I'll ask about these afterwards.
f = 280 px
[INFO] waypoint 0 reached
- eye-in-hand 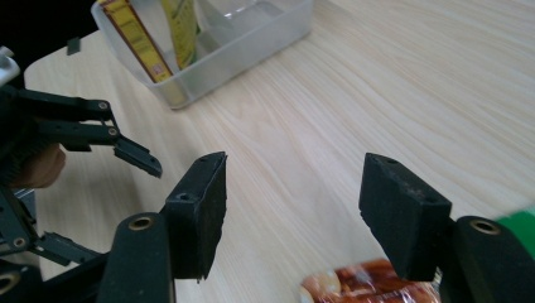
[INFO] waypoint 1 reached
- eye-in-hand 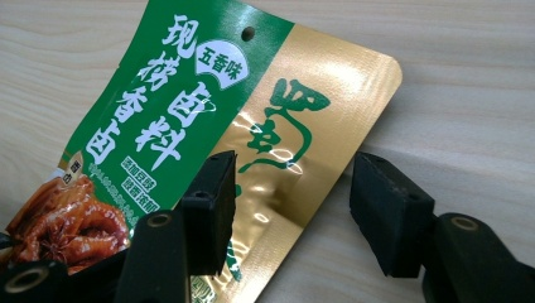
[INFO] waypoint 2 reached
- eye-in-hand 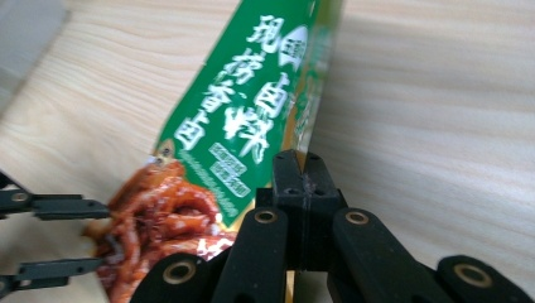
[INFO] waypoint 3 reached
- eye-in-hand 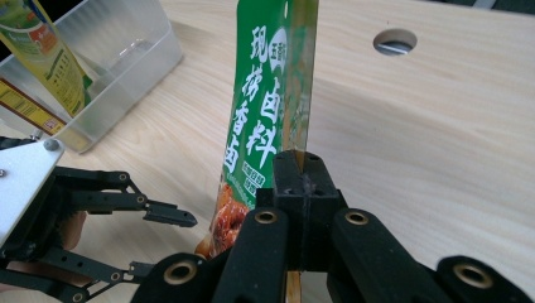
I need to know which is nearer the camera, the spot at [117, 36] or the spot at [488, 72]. The spot at [488, 72]
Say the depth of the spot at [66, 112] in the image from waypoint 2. 27.7 centimetres
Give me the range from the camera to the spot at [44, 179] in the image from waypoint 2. 25.1 centimetres
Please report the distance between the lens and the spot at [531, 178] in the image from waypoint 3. 21.9 centimetres
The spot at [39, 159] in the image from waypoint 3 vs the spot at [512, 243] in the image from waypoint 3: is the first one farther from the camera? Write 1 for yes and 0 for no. 0
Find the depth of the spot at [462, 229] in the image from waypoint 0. 6.4 centimetres
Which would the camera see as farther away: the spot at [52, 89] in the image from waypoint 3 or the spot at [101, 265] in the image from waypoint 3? The spot at [52, 89] in the image from waypoint 3
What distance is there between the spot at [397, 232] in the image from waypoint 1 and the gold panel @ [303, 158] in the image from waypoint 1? 5.5 centimetres
